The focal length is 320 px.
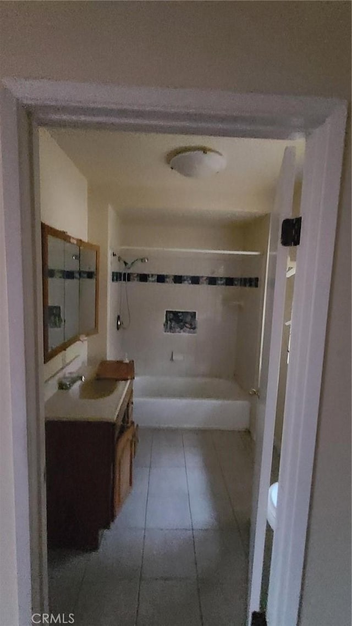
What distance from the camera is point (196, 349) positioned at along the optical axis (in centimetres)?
409

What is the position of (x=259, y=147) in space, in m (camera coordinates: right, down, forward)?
(0.51, -1.02, 1.95)

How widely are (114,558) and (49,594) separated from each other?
358mm

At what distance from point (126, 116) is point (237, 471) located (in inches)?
104

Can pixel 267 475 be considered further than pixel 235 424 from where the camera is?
No

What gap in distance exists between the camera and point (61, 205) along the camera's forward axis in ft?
7.14

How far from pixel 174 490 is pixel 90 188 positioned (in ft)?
8.54

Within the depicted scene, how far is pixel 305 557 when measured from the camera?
1043 millimetres

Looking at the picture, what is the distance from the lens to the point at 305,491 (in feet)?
3.32

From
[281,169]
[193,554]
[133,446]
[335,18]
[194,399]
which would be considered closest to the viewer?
[335,18]

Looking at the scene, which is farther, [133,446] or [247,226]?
[247,226]

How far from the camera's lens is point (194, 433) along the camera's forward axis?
3258 millimetres

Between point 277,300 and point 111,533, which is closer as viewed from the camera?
point 277,300

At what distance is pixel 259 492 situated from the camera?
1.24 metres

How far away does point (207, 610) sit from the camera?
5.17ft

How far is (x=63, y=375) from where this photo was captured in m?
2.27

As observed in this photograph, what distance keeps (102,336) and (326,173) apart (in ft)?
8.20

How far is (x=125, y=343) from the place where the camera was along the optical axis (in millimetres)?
4070

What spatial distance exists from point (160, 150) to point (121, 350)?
250 cm

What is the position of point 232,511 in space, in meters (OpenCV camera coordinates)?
(0.39, 1.38, 2.20)

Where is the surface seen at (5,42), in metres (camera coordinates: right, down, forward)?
(-0.46, -0.72, 0.84)

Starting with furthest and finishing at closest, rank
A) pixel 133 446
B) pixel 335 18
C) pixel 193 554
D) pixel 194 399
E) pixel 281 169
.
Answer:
1. pixel 194 399
2. pixel 133 446
3. pixel 193 554
4. pixel 281 169
5. pixel 335 18

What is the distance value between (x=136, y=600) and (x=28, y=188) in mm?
1962
